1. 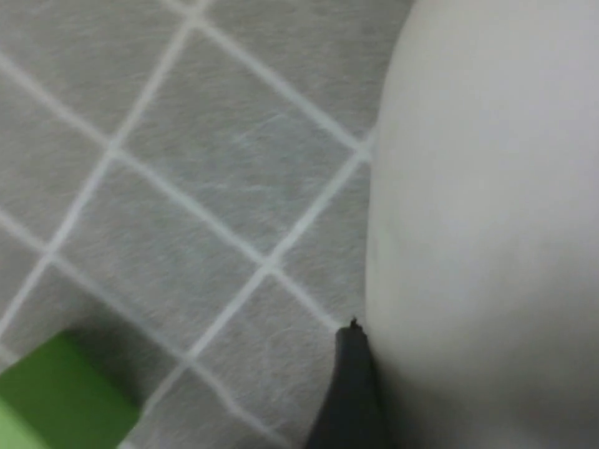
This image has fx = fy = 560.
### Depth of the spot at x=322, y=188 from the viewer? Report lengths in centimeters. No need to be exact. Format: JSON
{"estimate_cm": 14}

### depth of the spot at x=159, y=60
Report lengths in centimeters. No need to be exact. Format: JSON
{"estimate_cm": 14}

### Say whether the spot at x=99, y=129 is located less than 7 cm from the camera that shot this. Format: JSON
{"estimate": false}

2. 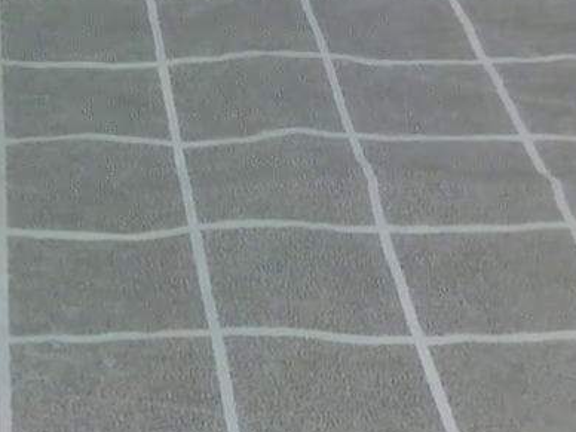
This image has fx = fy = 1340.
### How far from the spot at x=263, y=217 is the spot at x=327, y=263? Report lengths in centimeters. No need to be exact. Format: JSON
{"estimate_cm": 2}

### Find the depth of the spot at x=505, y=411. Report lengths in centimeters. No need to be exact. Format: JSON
{"estimate_cm": 30}

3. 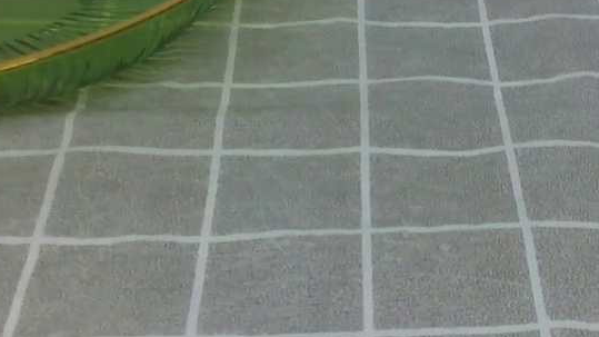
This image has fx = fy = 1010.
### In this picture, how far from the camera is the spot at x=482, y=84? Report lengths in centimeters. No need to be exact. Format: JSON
{"estimate_cm": 35}

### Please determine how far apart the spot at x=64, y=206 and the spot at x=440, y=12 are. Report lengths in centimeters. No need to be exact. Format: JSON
{"estimate_cm": 16}

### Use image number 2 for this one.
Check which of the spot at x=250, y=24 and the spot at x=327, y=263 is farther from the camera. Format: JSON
{"estimate": "spot at x=250, y=24"}

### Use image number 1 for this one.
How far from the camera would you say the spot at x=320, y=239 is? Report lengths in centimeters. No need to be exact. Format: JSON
{"estimate_cm": 14}

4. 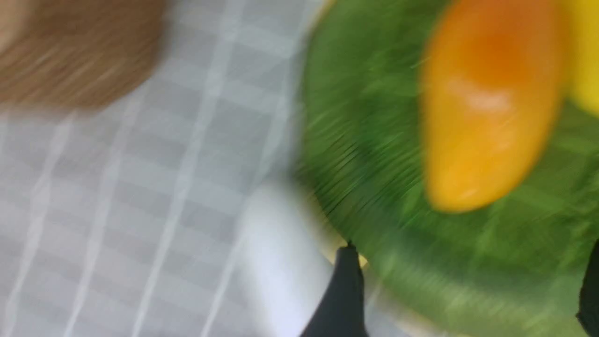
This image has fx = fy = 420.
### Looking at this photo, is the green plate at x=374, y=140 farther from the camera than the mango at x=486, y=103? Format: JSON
{"estimate": true}

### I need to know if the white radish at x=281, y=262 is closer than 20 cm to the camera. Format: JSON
{"estimate": false}

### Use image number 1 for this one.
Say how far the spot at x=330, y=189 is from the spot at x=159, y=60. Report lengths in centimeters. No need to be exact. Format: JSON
{"estimate_cm": 5}

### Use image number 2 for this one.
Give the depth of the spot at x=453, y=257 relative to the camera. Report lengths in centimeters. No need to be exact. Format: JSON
{"estimate_cm": 34}

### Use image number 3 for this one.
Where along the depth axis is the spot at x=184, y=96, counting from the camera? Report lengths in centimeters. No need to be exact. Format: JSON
{"estimate_cm": 35}

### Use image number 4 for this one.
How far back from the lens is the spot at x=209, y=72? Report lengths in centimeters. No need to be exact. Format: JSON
{"estimate_cm": 28}

